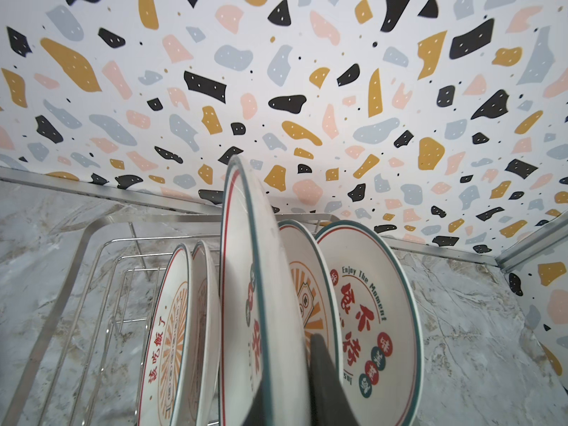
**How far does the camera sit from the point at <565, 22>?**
About 9.3 inches from the camera.

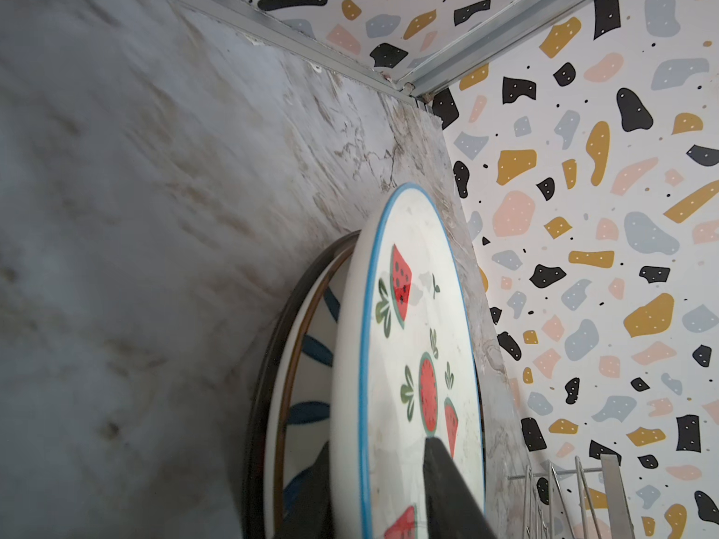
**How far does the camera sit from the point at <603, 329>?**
About 15.9 inches from the camera.

